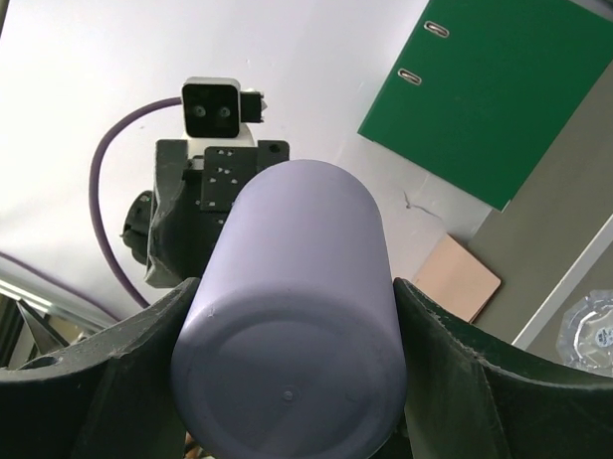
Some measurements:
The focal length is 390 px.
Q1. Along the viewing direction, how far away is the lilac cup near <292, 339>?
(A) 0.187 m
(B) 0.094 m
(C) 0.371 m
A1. (B)

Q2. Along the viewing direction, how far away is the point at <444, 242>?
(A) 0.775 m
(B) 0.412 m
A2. (A)

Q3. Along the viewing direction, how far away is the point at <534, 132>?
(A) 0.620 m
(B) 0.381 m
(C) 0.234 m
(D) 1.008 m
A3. (A)

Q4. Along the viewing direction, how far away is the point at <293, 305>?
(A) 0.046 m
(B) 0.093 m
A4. (B)

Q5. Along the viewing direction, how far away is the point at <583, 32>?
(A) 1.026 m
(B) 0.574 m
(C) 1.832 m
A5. (B)

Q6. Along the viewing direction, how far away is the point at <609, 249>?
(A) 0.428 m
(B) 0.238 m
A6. (A)

